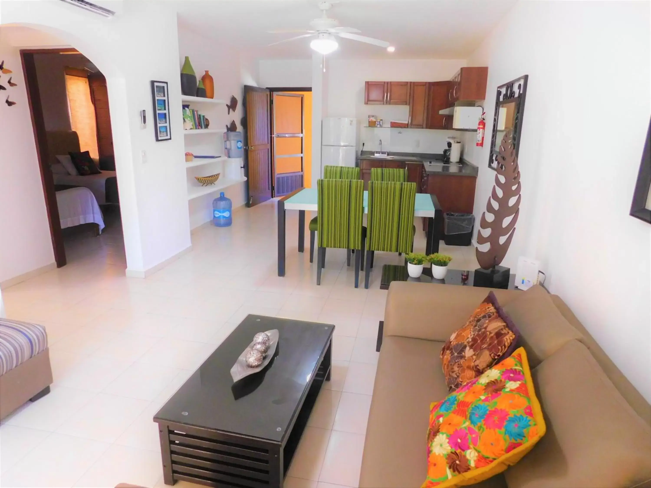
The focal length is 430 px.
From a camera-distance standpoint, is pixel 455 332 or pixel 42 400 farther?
pixel 42 400

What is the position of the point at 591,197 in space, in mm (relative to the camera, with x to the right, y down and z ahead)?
(1284, -224, 2055)

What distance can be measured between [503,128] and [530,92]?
0.62 metres

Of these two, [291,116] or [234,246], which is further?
[291,116]

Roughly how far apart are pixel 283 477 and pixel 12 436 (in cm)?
136

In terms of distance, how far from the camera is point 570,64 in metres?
2.51

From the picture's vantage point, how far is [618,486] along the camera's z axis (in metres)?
0.97

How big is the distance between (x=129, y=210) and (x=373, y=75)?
489 centimetres

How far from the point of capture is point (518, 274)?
2541mm

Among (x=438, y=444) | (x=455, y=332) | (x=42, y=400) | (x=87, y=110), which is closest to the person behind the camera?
(x=438, y=444)

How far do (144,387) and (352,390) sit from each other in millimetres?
1158

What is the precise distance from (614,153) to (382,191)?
5.97ft

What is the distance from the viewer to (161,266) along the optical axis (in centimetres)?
416

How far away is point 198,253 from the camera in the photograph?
4.68 metres

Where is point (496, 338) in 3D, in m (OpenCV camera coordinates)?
(0.64, 0.36, 1.60)

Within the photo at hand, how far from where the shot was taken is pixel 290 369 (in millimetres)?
1942

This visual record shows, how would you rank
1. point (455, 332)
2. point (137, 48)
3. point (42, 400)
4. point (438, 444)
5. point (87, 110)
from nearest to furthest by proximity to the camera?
point (438, 444) < point (455, 332) < point (42, 400) < point (137, 48) < point (87, 110)

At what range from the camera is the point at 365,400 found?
90.4 inches

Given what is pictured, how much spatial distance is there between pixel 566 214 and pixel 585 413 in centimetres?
151

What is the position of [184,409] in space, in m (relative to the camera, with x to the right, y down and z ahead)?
(-0.55, 0.65, 1.67)

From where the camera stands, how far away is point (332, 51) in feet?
13.1

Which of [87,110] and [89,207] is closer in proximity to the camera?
[89,207]

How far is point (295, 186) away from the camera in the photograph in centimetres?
830
